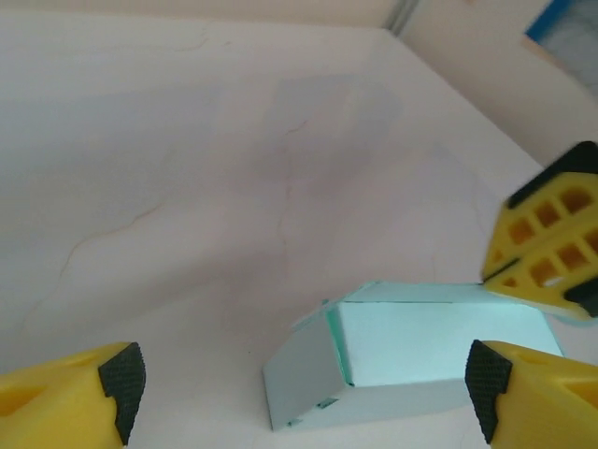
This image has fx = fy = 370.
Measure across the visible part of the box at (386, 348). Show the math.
True size ≈ 17.6 cm
Edge pixels: (266, 363), (550, 330)
Apparent size = √((550 − 266)² + (363 − 330)²) = 286 px
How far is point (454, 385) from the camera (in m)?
0.194
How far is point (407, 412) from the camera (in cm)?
25.0
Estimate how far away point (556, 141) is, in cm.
66.2
